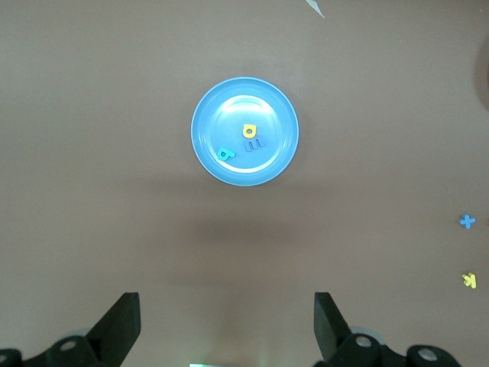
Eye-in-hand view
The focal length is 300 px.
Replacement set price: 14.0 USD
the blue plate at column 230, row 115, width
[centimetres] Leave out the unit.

19.8

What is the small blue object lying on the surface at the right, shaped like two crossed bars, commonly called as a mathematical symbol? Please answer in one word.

Plus

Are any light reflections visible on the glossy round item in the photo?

Yes, bright reflections are visible on its glossy surface.

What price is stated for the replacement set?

The stated price for the replacement set is 14.0 USD.

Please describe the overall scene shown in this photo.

The photo shows a plain brownish-grey surface with a round blue plate holding a few small, colourful letter-shaped pieces. A small blue plus-shaped piece and a small yellow piece lie on the surface to the right. Two dark gripper fingers are visible at the lower edge of the view.

